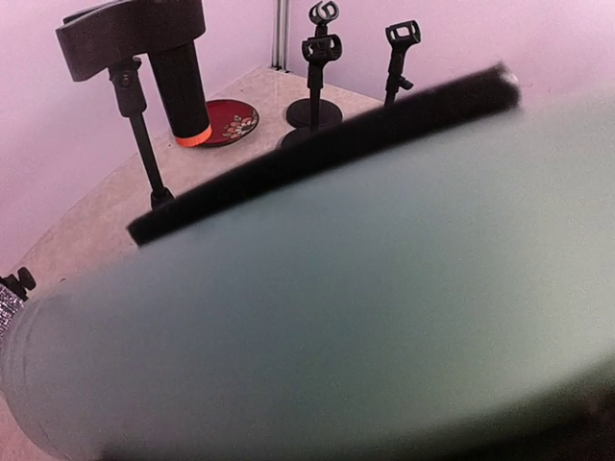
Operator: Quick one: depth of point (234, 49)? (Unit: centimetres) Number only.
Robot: 68.8
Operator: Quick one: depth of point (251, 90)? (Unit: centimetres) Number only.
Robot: 72.2
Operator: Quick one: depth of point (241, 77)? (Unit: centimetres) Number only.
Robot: 76.5
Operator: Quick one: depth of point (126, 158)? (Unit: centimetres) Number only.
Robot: 54.7
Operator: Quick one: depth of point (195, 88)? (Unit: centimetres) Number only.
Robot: 23.0
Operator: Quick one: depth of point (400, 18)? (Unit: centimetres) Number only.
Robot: 63.8
